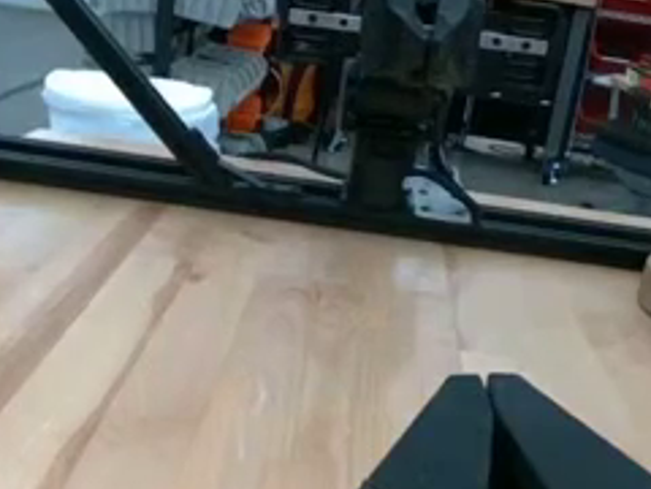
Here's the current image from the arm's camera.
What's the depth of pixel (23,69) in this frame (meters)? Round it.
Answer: 4.52 meters
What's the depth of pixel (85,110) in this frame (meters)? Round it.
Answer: 2.25 meters
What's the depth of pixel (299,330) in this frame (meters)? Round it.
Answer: 0.56 meters
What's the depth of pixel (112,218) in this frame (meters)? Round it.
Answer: 0.71 meters
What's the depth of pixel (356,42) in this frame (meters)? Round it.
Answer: 0.59 meters
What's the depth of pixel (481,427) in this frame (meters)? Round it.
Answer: 0.09 meters
